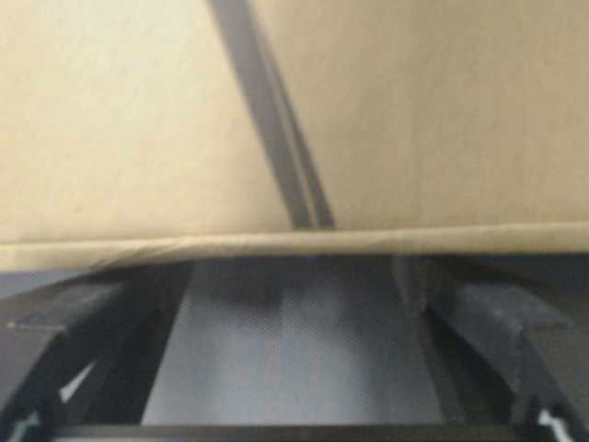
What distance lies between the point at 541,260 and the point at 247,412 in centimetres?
10.3

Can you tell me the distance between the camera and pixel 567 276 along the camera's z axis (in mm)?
179

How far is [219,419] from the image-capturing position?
194 millimetres

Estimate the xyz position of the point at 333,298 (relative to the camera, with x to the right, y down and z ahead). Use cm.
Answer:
(1.3, 2.2, 18.7)

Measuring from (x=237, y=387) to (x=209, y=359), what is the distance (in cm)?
1.3

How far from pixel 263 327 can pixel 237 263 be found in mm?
22

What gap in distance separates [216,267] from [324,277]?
0.034 m

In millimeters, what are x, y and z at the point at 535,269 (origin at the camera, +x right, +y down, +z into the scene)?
(75, 12, 183)

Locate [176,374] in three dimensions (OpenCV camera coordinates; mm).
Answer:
(-37, 47, 194)

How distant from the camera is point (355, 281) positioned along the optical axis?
18.6 cm

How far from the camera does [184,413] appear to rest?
19.6 centimetres

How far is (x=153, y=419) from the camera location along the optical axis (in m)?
0.198

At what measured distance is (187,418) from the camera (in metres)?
0.196

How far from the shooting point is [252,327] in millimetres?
189

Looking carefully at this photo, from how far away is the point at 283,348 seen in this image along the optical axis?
0.188 m

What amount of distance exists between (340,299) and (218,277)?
0.039m

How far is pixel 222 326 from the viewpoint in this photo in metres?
0.191
